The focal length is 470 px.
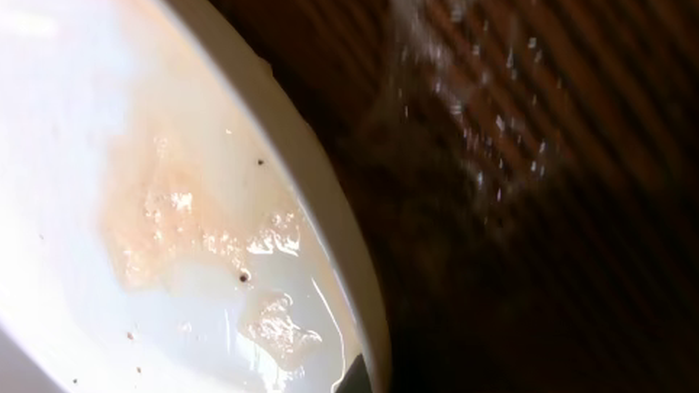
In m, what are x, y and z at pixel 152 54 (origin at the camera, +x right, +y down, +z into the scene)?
(-0.036, -0.026, 0.091)

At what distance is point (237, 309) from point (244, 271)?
0.040 feet

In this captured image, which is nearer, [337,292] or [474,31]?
[474,31]

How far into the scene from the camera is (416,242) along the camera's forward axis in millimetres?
81

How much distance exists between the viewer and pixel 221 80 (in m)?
0.085

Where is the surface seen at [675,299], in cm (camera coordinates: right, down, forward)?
(4.7, 1.5, 6.3)

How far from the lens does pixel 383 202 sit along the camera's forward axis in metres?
0.081

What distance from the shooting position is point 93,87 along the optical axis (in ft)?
0.339

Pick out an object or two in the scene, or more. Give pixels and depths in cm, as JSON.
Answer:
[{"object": "plate", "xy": [94, 197], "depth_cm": 12.0}]

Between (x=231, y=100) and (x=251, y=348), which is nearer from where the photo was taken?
(x=231, y=100)

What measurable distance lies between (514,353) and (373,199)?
0.120ft

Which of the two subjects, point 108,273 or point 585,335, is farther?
point 108,273

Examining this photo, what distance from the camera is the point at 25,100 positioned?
119 millimetres

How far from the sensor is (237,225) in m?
0.097

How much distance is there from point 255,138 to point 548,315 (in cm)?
5.8

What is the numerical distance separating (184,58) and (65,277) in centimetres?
9.4

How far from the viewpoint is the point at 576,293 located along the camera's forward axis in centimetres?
7.0

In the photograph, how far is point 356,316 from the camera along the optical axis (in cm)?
8.7
